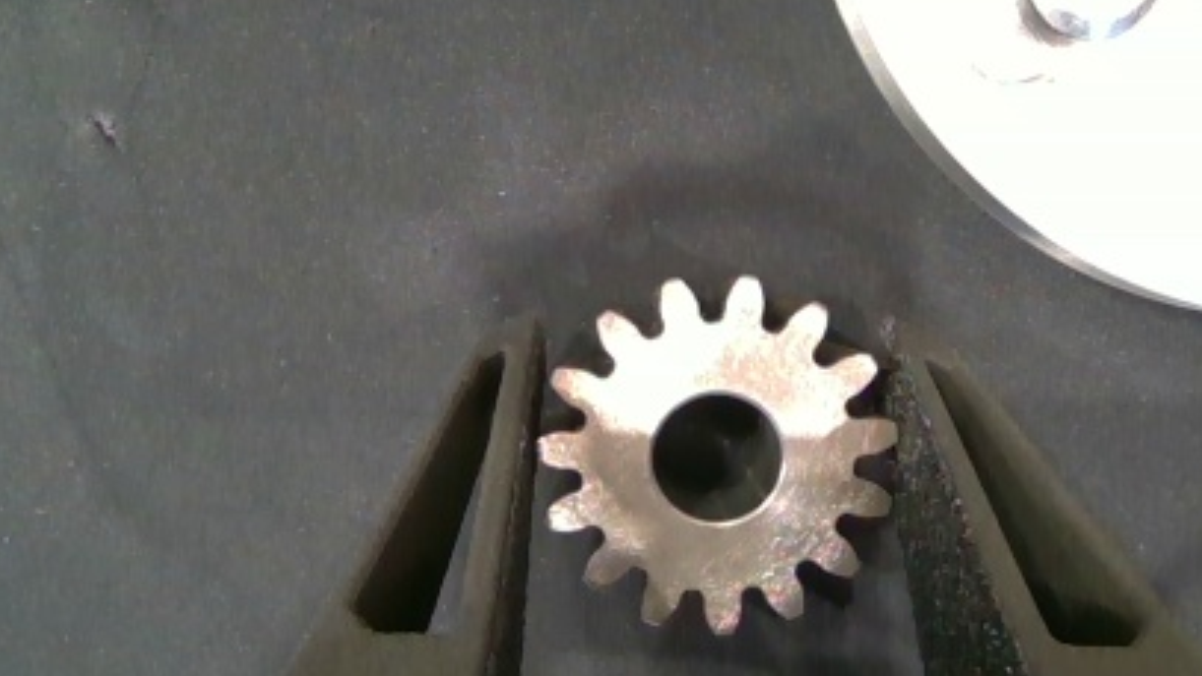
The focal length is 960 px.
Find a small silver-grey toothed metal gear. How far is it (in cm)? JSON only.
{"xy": [707, 361], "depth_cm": 11.9}
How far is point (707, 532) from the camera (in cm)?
11.9
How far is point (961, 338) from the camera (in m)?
0.13
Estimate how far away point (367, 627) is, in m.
0.08
